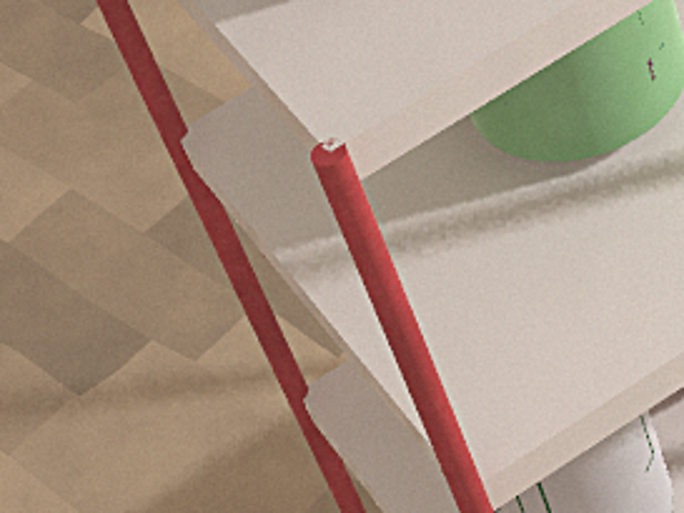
**Question:** Estimate, in the real 3D scene, the distance from point column 164, row 324 to point column 457, row 489. In cm, please.
**Answer:** 59.8 cm

**Question:** What distance separates point column 336, row 63 from the camera? In cm, please.
**Answer:** 74.5 cm

**Question:** How much farther away does point column 274, row 476 sit than point column 289, row 166? In cm, please.
**Answer:** 35.4 cm

**Question:** Please tell me the depth of point column 164, row 324 as seen from the camera. In cm, please.
**Answer:** 140.9 cm

